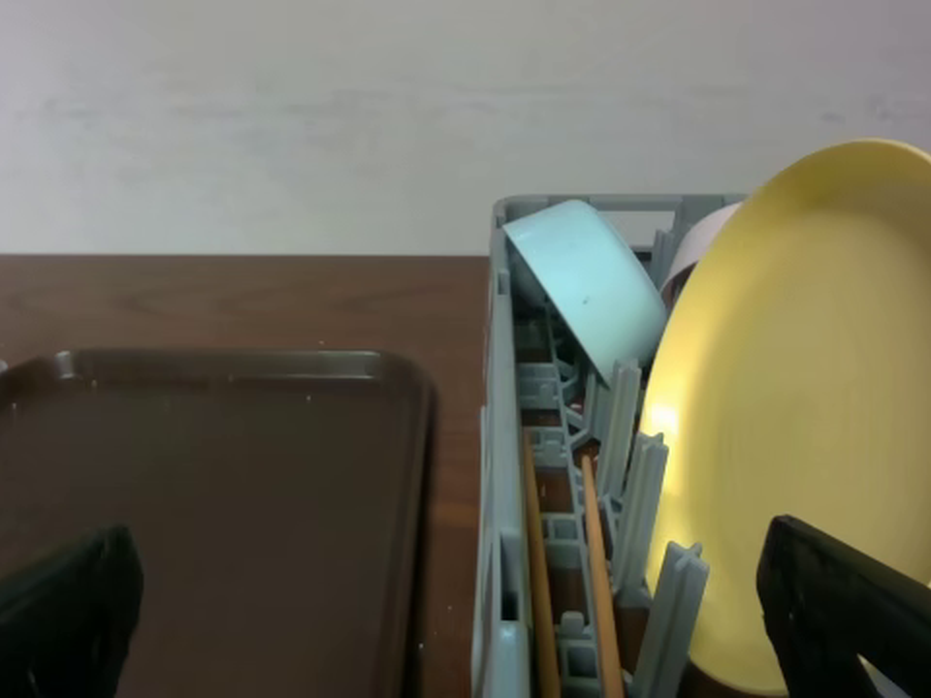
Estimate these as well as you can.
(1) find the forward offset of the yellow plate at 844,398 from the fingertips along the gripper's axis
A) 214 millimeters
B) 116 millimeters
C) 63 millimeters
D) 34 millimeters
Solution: B) 116 millimeters
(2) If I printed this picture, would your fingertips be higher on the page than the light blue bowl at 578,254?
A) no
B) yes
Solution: A) no
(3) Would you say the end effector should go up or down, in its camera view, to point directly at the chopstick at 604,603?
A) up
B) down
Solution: B) down
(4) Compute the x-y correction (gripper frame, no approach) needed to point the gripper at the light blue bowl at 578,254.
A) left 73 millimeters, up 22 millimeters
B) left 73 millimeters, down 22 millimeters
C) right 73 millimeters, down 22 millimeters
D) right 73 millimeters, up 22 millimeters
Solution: C) right 73 millimeters, down 22 millimeters
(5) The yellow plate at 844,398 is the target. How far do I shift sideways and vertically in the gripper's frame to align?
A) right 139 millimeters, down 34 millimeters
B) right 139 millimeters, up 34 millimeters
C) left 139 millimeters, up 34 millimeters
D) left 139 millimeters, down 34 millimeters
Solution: A) right 139 millimeters, down 34 millimeters
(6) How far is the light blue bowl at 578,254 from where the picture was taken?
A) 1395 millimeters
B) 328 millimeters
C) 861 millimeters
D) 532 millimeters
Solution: B) 328 millimeters
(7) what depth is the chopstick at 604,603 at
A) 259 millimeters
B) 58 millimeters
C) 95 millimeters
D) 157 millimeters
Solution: A) 259 millimeters
